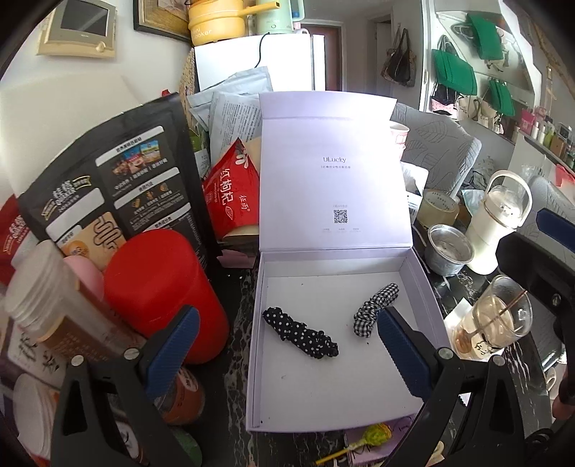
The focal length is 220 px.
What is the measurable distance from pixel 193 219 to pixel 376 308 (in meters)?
0.26

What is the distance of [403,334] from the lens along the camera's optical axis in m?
0.08

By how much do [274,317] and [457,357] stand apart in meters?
0.21

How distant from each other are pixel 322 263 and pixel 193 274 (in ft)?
0.60

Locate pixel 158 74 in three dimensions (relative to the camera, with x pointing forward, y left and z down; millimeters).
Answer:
(445, 396, -523)

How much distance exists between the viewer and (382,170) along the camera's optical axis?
0.30 m

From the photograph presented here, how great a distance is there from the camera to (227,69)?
0.62 metres

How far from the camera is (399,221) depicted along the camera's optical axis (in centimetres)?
29.2

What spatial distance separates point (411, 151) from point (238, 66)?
701 mm

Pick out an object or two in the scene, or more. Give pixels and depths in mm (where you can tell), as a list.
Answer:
- lollipop (374, 437)
- spoon (496, 316)
- white bottle (500, 226)
- metal cup (449, 250): 333 mm
- red canister (162, 287): 153 mm
- open white box (424, 298): 246 mm

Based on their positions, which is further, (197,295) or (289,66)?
(289,66)

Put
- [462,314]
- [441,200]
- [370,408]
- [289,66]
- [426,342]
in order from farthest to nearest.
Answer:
[289,66] > [441,200] > [462,314] > [370,408] > [426,342]

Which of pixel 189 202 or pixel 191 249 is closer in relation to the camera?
pixel 191 249

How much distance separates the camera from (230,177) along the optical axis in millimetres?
318

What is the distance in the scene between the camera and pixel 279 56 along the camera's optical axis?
614 mm

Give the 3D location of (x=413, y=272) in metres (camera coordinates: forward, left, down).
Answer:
(0.278, -0.183, 0.042)

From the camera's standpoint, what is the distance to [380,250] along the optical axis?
292 mm

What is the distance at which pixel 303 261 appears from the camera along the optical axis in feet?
1.00
